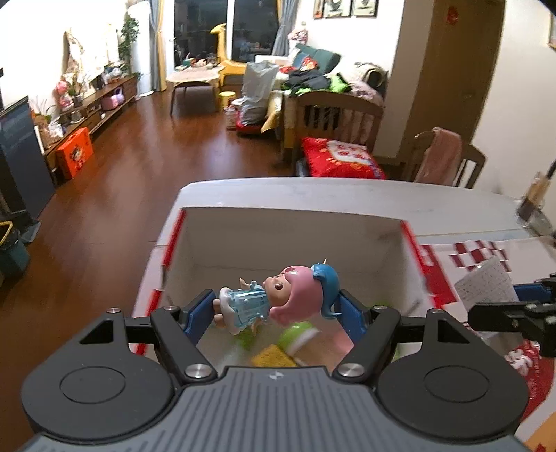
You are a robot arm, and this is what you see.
Q1. Depth estimate for the spot at <91, 130>, please.
A1. About 2.115 m.

Q2. please estimate depth for the open red-and-white box near <292, 226>
A2. About 0.313 m.

Q3. Which has more distance from the camera: the small doll near <278, 301> or the spot at <209, 215>?
A3. The spot at <209, 215>.

Q4. is the yellow block near <273, 358> nearer to camera compared to the spot at <205, 247>
True or false?
A4. True.

Q5. Depth of the spot at <475, 184> from the viewer?
A5. About 1.035 m.

Q6. Which is closer to the camera if you compare the spot at <303, 180> and the spot at <82, 160>?
A6. The spot at <303, 180>.

Q7. how far away is the spot at <456, 107> from the camera in this shot
A7. About 1.862 m.

